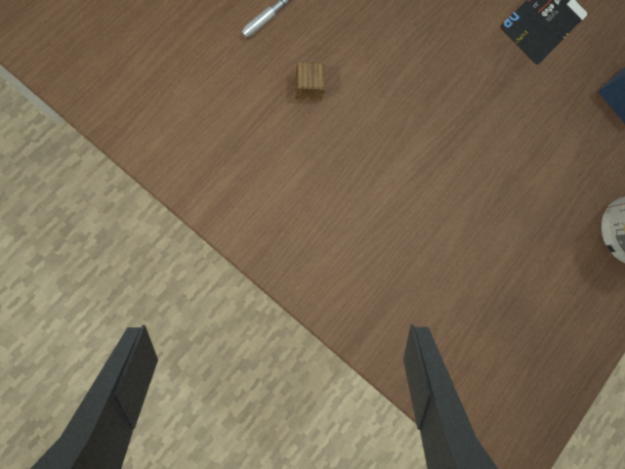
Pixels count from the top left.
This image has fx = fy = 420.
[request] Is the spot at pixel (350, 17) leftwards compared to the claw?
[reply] No.
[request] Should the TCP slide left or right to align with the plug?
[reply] Left, I think.
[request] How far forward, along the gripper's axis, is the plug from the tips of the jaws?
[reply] Around 13.1 in to go.
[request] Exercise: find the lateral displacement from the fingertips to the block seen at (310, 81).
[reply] Probably 0.3 in right.
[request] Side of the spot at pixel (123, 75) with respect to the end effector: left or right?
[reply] Left, that's it.
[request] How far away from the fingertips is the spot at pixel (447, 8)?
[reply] roughly 16.1 in
